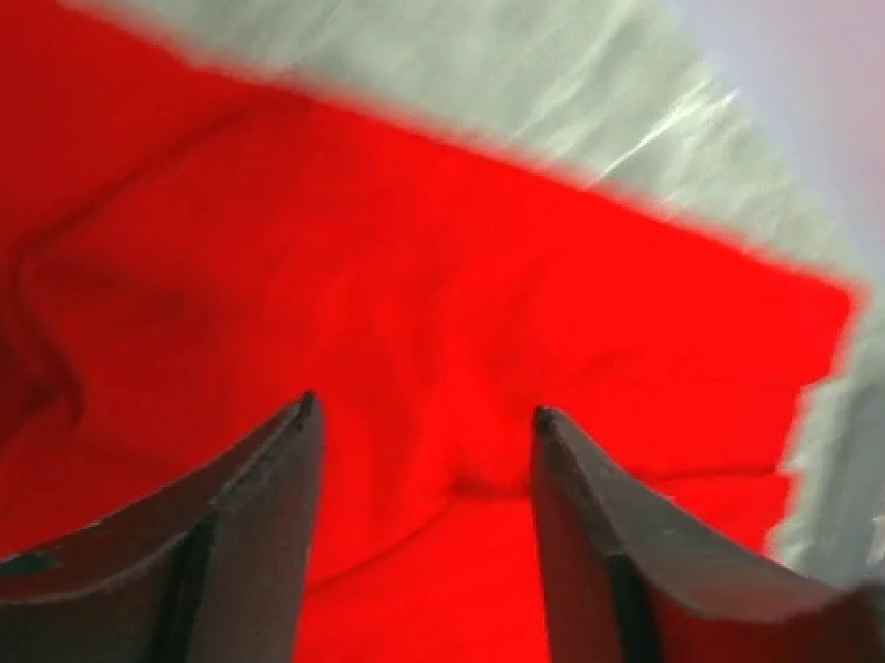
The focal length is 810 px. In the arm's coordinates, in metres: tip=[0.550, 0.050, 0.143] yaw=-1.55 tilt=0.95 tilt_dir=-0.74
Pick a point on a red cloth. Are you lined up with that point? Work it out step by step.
Red cloth: at (85, 248)
Going straight down, the gripper lands at: (158, 312)
Gap right in the image ≈ -0.019 m
Gap up in the image ≈ 0.020 m
Image right, in the arm's axes = (cos(yaw), sin(yaw)) = (cos(-1.55), sin(-1.55)) = (0.021, -1.000)
Image up, in the arm's axes = (-sin(yaw), cos(yaw)) = (1.000, 0.021)
Move = gap right · image right + gap up · image up = -0.019 · (0.021, -1.000) + 0.020 · (1.000, 0.021) = (0.020, 0.019) m
Goal = tip + move = (0.550, 0.050) + (0.020, 0.019) = (0.570, 0.069) m
Length of the move = √(0.020² + 0.019²) = 0.028 m
Lined up (within 0.02 m)? 0.028 ≥ 0.02, so no
